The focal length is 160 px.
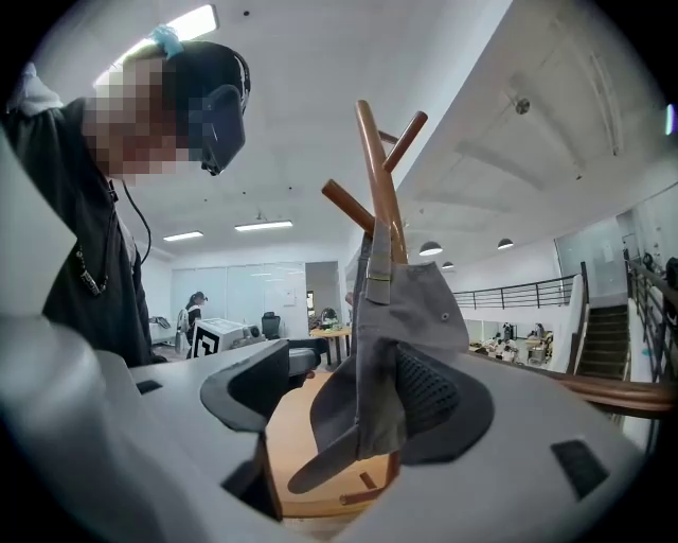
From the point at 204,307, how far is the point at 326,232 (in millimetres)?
3726

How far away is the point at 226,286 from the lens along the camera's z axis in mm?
3496

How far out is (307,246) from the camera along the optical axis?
12.994 feet

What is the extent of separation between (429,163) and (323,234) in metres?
3.463

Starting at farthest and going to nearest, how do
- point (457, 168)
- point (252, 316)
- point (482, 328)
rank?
point (482, 328), point (252, 316), point (457, 168)

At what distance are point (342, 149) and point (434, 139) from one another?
79.65 inches

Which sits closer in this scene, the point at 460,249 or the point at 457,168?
the point at 457,168

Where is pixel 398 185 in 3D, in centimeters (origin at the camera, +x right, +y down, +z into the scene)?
(38.2, -55.4, 95.0)

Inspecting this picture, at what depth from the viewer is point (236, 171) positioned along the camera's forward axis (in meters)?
2.248

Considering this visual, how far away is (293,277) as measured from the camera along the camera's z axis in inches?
149.51

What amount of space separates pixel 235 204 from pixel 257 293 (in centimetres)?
215.0

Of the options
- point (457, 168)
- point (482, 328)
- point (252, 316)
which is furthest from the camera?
point (482, 328)

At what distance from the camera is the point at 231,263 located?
3623 millimetres

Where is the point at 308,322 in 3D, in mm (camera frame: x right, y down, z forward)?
(-765, 1283, 3658)

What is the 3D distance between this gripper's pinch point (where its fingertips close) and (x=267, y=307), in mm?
3959

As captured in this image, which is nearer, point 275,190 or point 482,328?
point 275,190

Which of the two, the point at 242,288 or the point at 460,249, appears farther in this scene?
the point at 460,249

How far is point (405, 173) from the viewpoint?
2.788 ft

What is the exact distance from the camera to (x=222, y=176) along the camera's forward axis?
2276 millimetres

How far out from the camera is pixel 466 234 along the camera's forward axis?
528.4 cm

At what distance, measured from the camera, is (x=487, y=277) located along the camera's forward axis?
4594mm

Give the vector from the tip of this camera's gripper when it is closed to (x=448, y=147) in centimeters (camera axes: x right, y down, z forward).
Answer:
(55.3, -66.7, 49.6)

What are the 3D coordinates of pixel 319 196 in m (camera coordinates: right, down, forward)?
(-0.469, -1.577, 3.291)

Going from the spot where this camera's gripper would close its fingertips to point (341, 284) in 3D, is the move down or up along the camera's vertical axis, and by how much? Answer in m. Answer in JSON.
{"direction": "down", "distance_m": 0.329}

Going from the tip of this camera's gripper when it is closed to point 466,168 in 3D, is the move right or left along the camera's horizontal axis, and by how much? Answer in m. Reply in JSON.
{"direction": "right", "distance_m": 2.377}

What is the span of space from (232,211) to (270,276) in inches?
73.22

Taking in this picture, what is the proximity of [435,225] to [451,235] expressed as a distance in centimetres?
149.4
